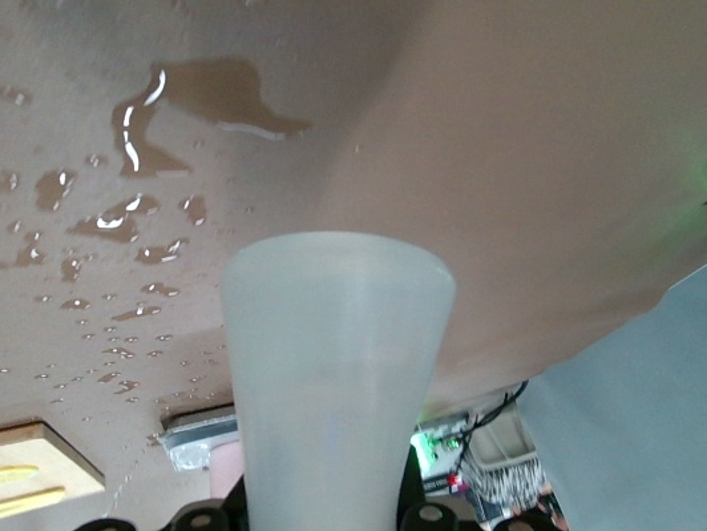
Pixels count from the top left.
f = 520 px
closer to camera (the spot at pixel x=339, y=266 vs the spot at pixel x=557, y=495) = spot at pixel x=339, y=266
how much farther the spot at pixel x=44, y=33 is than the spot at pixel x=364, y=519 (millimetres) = 62
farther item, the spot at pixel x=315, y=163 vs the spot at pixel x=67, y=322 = spot at pixel x=67, y=322
